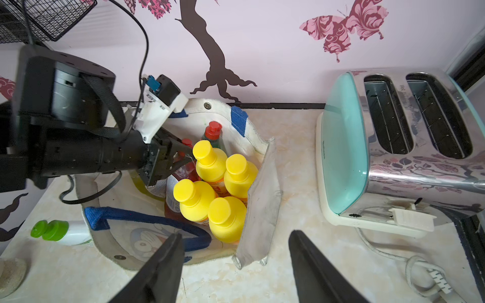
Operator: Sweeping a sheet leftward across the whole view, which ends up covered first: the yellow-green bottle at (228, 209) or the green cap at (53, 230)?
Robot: the yellow-green bottle
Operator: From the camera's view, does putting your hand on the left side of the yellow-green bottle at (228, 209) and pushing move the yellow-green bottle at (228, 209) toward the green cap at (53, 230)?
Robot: no
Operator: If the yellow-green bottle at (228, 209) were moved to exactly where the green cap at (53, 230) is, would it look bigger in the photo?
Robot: no
